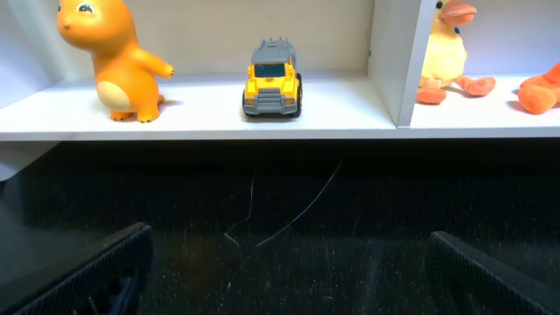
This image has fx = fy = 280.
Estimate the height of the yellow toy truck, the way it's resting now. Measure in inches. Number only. 2.8
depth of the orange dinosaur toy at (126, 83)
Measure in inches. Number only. 11.8
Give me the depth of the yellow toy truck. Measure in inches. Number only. 11.4
